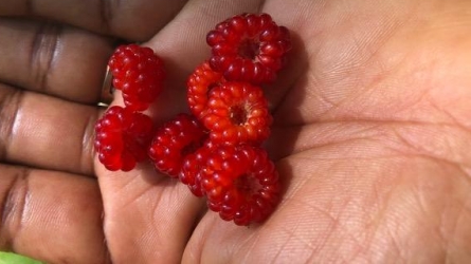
Please report the distance between the lens and the spot at pixel (x=96, y=2). Answer in a sentence.

That's 212 mm.

distance from camera to the raspberry at pixel (x=249, y=48)? Tell me briefly.

Close to 196 mm.

In this photo, does the spot at pixel (x=395, y=30) lie less than 100 mm from the point the shot was taken from?

no

Could you tell me how far apart the spot at pixel (x=96, y=2) and the raspberry at pixel (x=249, y=48) really are? Answer in a sentence.

It's about 38 mm.

